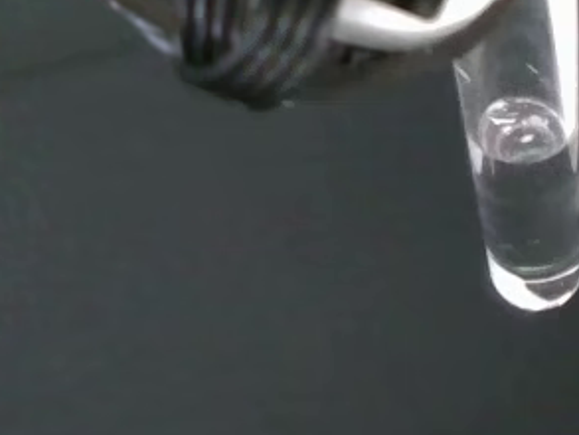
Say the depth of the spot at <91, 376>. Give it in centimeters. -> 46.2 centimeters
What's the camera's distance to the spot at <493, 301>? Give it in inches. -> 19.9 inches
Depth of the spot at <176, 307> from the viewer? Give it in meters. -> 0.486 meters
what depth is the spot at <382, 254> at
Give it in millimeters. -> 515 millimeters
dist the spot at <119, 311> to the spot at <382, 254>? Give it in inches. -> 4.5 inches
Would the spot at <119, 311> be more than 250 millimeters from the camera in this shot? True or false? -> True
